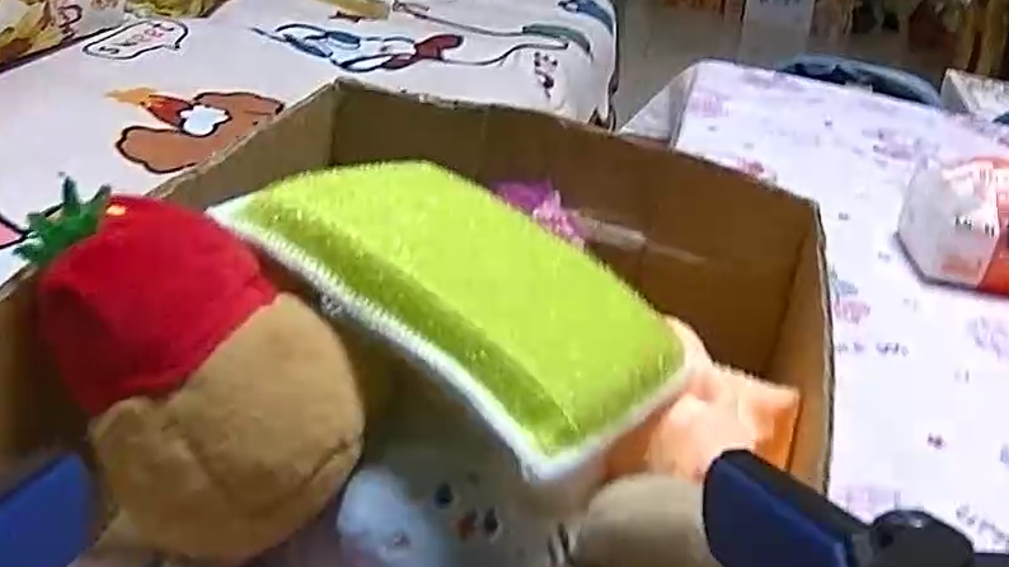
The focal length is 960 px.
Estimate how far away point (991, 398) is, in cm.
35.8
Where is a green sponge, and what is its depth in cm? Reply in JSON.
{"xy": [470, 296], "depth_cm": 19.7}
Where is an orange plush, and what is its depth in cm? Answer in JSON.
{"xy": [724, 411], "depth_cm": 22.5}
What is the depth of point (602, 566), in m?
0.17
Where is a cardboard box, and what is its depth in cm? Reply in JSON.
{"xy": [775, 233], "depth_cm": 29.3}
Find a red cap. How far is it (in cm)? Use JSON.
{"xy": [148, 293], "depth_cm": 18.8}
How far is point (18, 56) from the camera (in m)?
0.90
